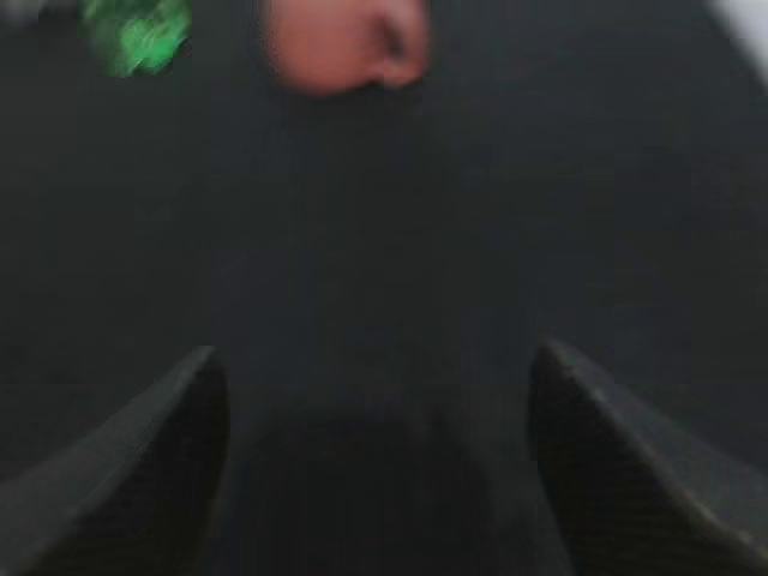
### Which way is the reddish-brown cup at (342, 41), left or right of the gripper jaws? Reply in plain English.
Confirmed: left.

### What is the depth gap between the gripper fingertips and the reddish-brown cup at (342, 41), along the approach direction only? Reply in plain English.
9 inches from the fingertips.

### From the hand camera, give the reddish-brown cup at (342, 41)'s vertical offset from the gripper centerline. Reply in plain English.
Jog 2 inches up.

